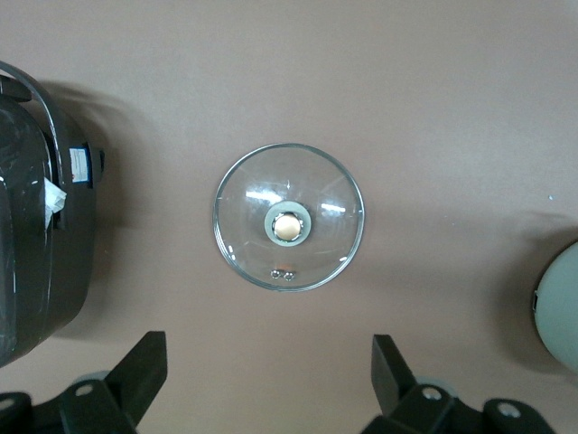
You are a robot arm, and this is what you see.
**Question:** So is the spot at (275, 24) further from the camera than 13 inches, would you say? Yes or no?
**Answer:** Yes

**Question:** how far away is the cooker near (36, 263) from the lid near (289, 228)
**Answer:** 12.5 inches

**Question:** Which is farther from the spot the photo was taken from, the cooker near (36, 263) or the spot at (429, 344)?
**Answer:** The spot at (429, 344)

